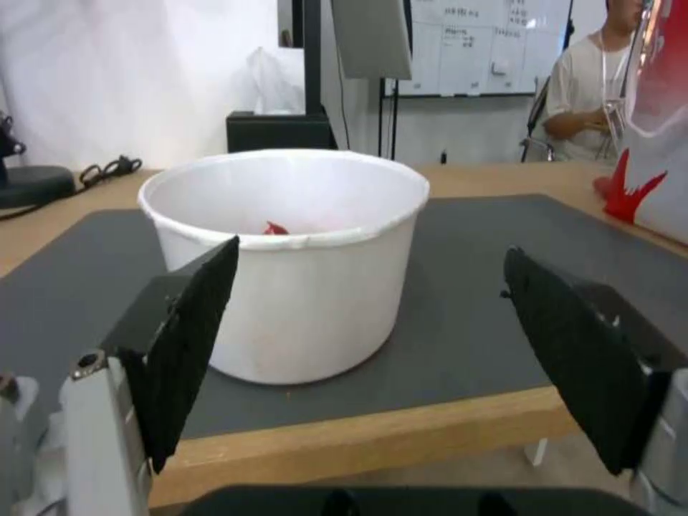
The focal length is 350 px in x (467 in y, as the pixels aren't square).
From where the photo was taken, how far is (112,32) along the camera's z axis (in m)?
0.700

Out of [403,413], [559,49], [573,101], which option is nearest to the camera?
[403,413]

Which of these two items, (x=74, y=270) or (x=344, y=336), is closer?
(x=344, y=336)

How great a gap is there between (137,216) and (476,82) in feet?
9.808

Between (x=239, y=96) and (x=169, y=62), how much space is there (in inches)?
5.81

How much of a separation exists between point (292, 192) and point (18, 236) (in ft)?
1.249

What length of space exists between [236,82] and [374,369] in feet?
2.167

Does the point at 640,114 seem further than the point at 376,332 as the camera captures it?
Yes

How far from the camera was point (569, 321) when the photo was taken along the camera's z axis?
95 mm

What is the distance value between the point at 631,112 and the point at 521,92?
9.859 ft

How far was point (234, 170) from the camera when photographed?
376mm

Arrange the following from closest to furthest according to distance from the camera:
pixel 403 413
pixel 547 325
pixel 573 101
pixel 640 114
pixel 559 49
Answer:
pixel 547 325 → pixel 403 413 → pixel 640 114 → pixel 573 101 → pixel 559 49

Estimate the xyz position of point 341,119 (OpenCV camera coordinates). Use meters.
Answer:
(-0.015, -0.906, 3.002)

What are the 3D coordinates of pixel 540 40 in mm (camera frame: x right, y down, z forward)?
(1690, -1411, 2964)

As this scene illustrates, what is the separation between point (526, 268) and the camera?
0.372ft

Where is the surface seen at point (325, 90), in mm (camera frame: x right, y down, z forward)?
(-151, -1054, 2895)

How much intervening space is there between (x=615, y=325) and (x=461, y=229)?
1.474ft

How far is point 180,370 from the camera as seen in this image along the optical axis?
9.1 cm

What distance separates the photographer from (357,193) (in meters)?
0.371

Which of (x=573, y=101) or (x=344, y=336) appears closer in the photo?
(x=344, y=336)

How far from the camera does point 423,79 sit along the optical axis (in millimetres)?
2819

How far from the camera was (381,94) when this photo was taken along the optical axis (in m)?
2.716

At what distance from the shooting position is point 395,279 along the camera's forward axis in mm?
275
